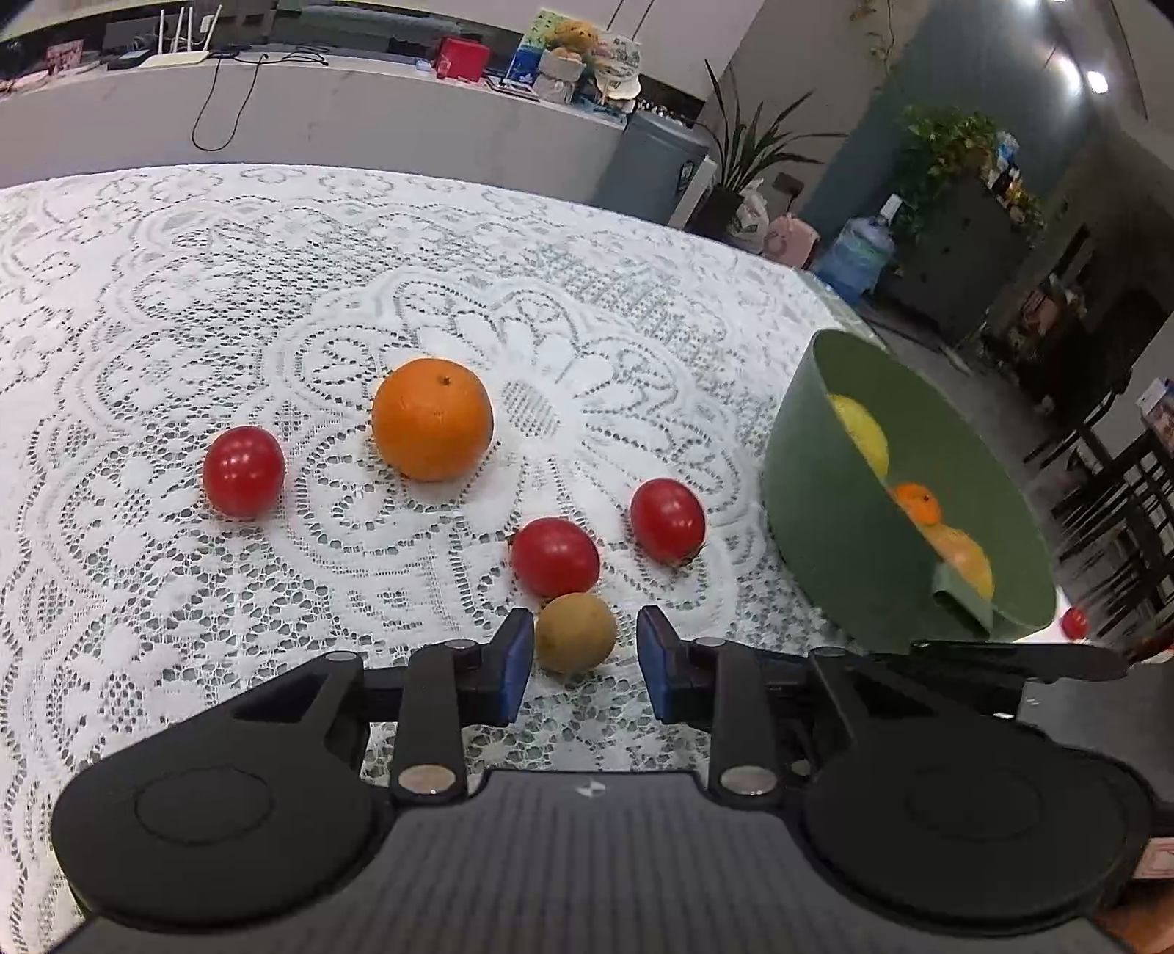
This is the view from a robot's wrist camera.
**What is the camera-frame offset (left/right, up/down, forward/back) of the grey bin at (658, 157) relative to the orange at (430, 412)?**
Right by 10.0 in; up by 36.7 in; forward by 46.4 in.

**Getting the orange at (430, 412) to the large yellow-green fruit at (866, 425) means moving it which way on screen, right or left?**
Right.

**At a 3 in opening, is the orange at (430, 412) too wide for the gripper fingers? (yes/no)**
No.

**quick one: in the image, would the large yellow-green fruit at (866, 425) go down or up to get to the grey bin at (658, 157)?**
Up.

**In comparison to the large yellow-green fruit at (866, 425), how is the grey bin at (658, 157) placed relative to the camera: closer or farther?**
Farther.

